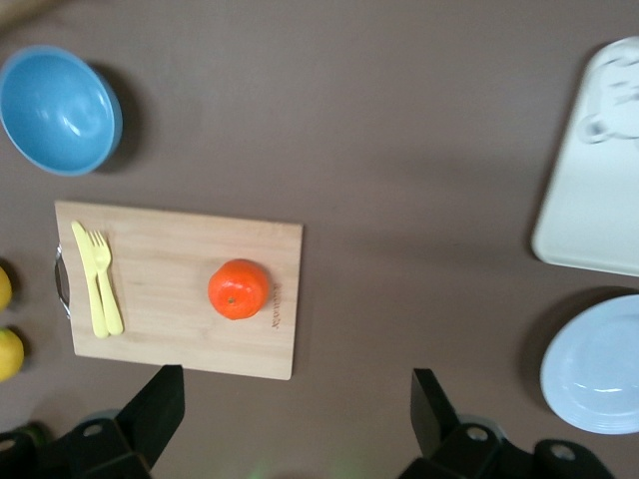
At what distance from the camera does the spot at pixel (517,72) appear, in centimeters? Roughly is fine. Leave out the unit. 44
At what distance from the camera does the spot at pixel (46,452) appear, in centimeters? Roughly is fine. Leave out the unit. 11
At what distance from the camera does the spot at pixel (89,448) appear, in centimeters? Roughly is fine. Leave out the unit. 10
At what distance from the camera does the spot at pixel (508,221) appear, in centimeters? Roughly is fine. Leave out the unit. 50
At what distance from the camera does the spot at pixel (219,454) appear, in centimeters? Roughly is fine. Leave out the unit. 64
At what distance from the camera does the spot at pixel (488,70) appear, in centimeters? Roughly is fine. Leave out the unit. 44
